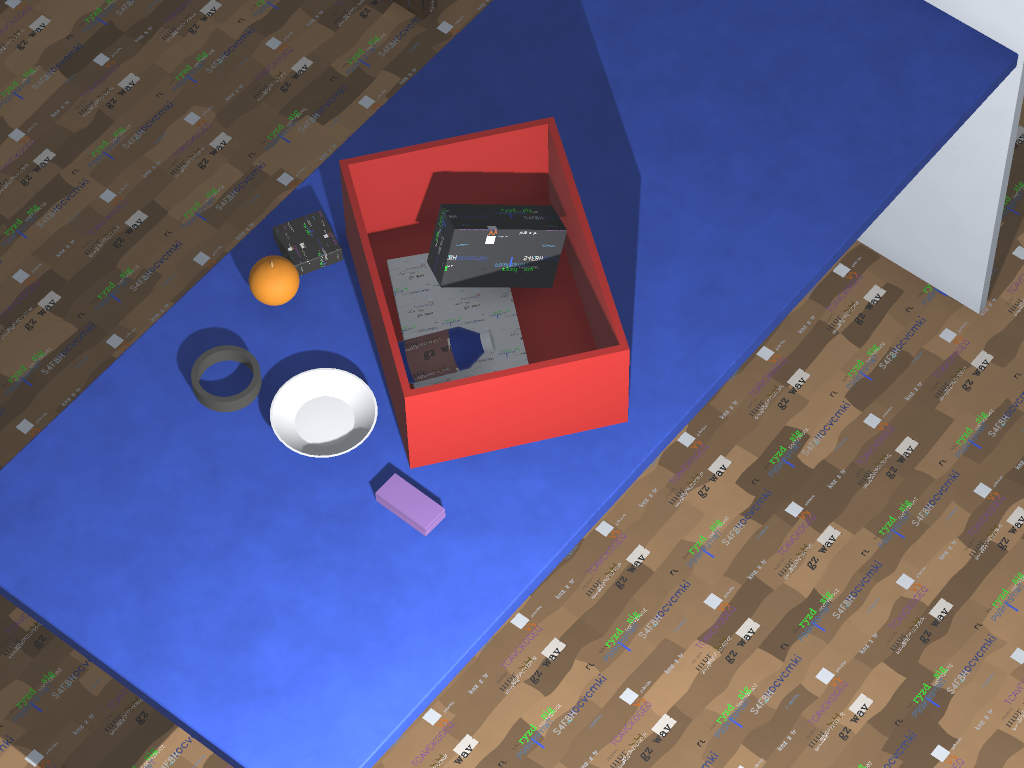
I want to know how far the box at (496, 246) is from the camera. Use feet. Just the number.
14.4

How far away does the plate at (323, 412) sit from the point where this was shot in feet? Just the number.
14.3

What depth does the camera see point (781, 294) at in feet? Just the number.
14.6

What's the as-the-crow-flies distance from the plate at (323, 412) to the box at (496, 246) in feet? Just the number.
1.1

Camera distance of point (506, 277) in feet? Just the number.
14.5

Tell me how far into the scene point (134, 356) sits, measured from the camera. Use feet. Just the number.
14.5

How far back from the lens is the block at (410, 504) in feet? Just the number.
14.0

